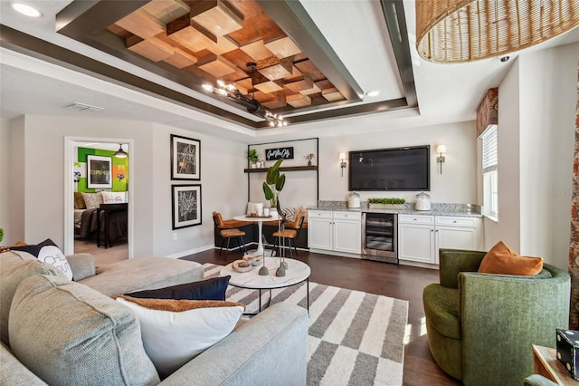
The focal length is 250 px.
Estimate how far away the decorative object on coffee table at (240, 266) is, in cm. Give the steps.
Edge pixels: (231, 267), (252, 265)
True size ≈ 21.0 cm
Size in pixels = √((252 - 231)² + (267 - 265)²) = 21 px
Depth = focal length · true size / size in pixels = 250 · 21.0 / 21 = 250.0 cm
